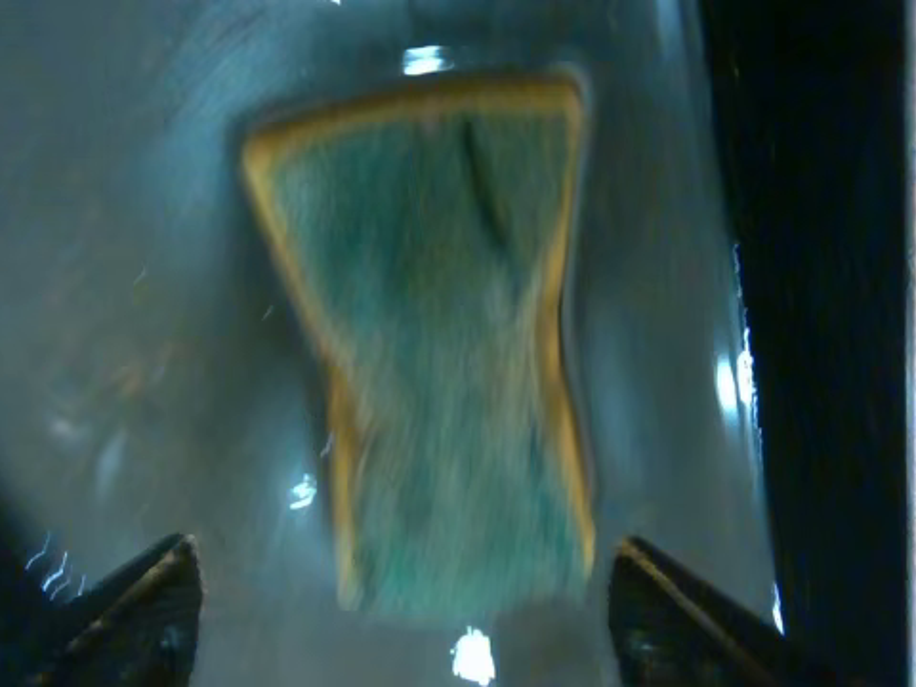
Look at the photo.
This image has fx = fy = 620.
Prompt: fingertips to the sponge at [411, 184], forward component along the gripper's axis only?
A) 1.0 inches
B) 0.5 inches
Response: A

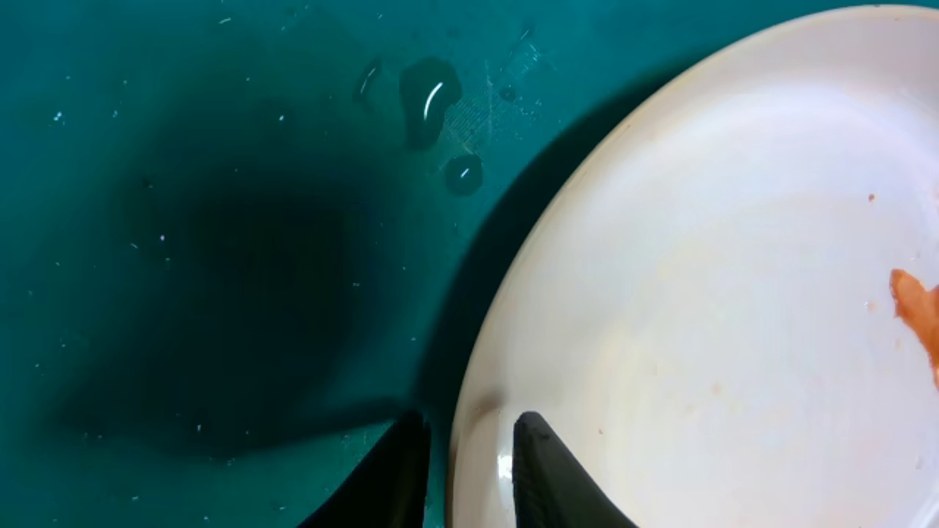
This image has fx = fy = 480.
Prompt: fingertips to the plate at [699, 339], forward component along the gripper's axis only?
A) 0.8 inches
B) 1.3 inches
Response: A

